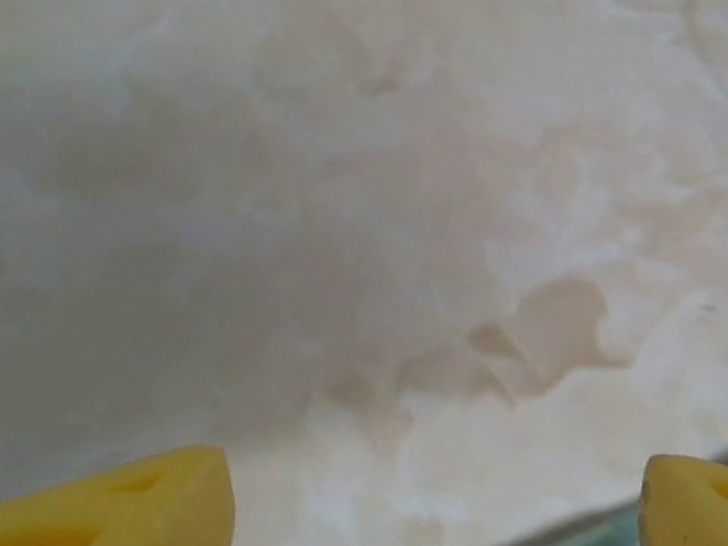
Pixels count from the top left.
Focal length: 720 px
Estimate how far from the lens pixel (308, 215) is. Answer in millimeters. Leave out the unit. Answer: 174
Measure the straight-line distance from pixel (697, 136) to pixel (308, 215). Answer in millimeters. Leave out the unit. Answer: 117
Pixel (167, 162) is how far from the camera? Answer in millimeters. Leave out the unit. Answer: 168
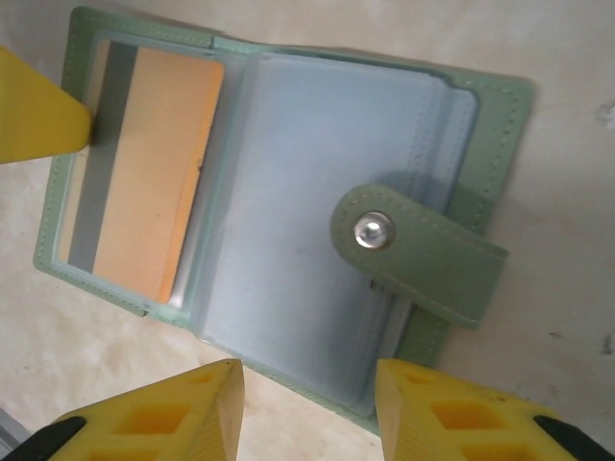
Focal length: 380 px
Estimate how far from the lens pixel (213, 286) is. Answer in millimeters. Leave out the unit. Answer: 126
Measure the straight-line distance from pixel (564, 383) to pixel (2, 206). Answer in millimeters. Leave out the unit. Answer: 251
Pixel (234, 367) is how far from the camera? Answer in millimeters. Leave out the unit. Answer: 85
